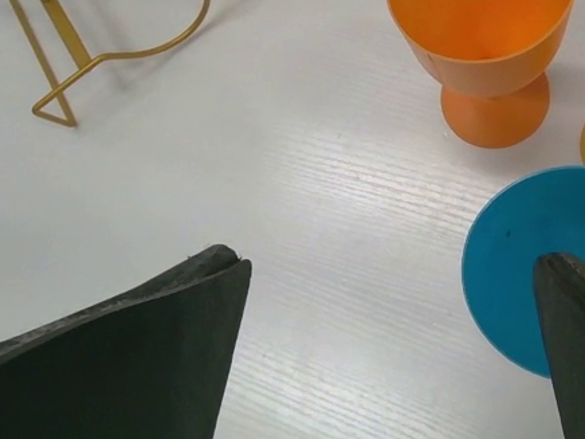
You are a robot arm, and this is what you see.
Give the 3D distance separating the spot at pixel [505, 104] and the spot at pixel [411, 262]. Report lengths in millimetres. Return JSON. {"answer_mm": 126}
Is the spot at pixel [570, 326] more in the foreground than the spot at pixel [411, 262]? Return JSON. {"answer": true}
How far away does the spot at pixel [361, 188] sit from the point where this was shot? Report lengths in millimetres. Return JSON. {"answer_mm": 409}
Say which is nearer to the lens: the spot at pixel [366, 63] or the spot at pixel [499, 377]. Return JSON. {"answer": "spot at pixel [499, 377]"}
